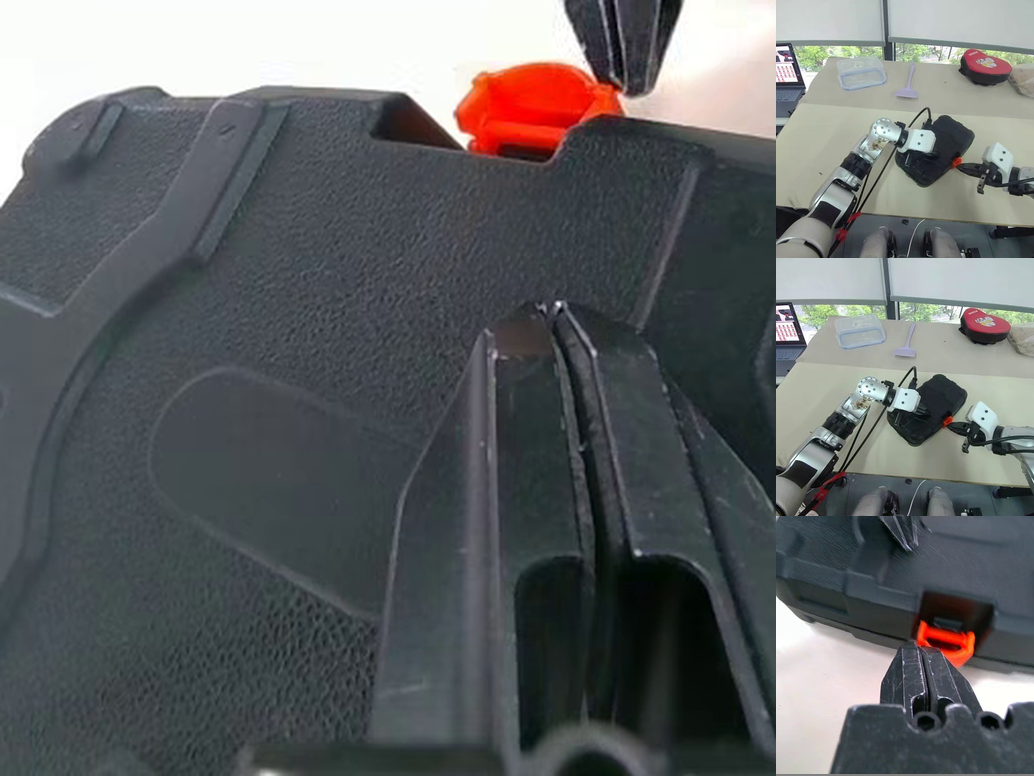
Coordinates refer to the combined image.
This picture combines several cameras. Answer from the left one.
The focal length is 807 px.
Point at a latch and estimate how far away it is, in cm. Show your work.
Position in the image: (526, 106)
Edge pixels: (455, 109), (623, 109)
Size in the image = 623 - 455 = 168 px
True size ≈ 2.9 cm
Depth = focal length * true size / size in the image = 807 * 2.9 / 168 = 13.9 cm
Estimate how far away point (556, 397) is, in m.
0.07
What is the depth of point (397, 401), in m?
0.11
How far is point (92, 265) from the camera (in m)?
0.15
